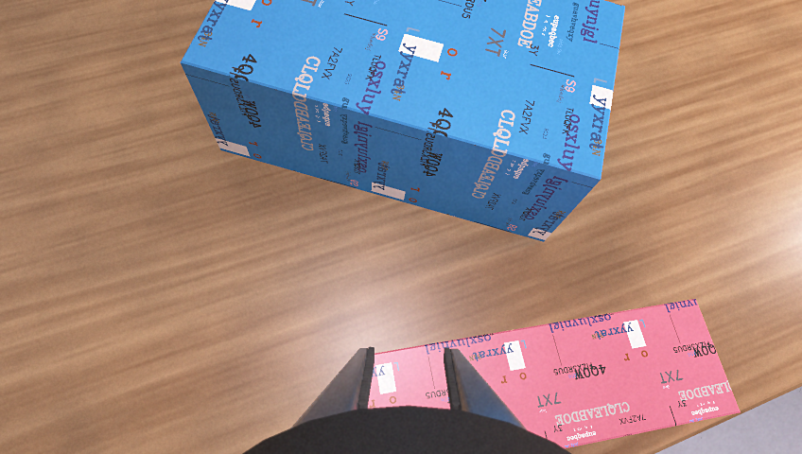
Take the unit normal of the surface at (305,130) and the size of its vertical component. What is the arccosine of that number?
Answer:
About 90°.
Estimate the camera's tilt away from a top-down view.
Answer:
About 23°.
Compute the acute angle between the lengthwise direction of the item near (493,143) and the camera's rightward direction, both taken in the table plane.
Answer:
About 15°.
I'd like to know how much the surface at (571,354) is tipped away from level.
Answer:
About 0°.
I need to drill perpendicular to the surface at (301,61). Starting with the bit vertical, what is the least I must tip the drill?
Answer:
About 0°.
